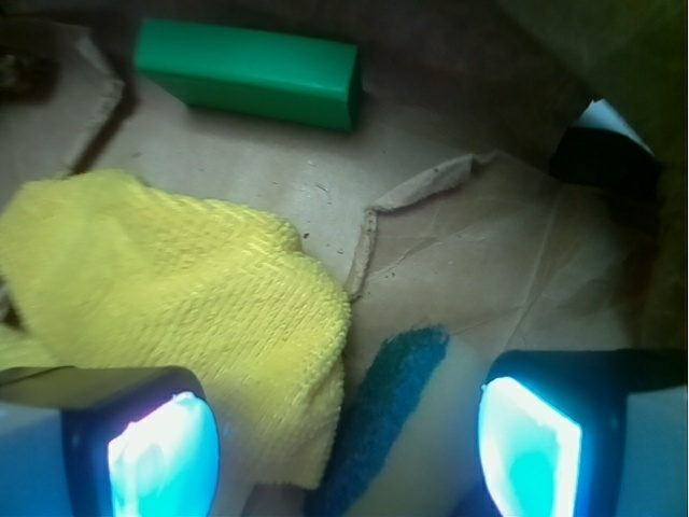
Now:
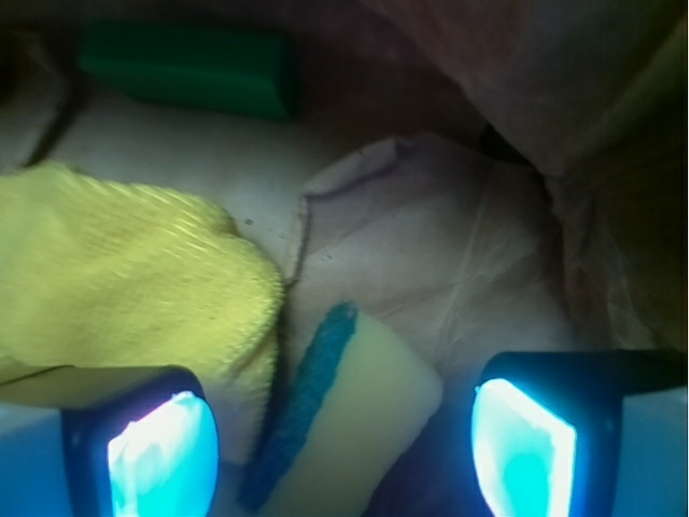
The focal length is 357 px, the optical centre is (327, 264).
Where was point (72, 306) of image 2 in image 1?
[142, 325]
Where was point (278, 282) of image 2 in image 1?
[347, 302]
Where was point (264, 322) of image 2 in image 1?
[337, 345]
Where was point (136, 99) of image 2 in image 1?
[191, 105]
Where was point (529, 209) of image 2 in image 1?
[598, 233]
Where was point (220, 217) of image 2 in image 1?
[291, 234]
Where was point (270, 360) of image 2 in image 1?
[340, 383]
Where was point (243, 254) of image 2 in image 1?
[316, 274]
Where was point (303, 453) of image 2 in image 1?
[378, 482]
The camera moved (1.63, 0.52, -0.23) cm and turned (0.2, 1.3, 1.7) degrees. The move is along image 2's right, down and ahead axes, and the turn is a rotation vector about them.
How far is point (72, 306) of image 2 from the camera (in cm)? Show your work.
Match in image 1: (142, 325)
Lens distortion: too large to triangulate
Estimated depth ≈ 7.7 cm
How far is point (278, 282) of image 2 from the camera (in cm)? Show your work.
Match in image 1: (347, 302)
Lens distortion: small
Without the rotation = (347, 302) rotated by (-0.2, -1.3, -1.7) degrees = (340, 303)
Disparity in x = 340 - 278 = 62 px
Pixels from centre = 340 - 327 = 13 px
Depth = (focal length * move right - pixels from centre * move ahead) / disparity = (357 * 1.63 - 13 * (-0.23)) / 62 = (581.91 - (-2.99)) / 62 = 584.9 / 62 = 9.4 cm
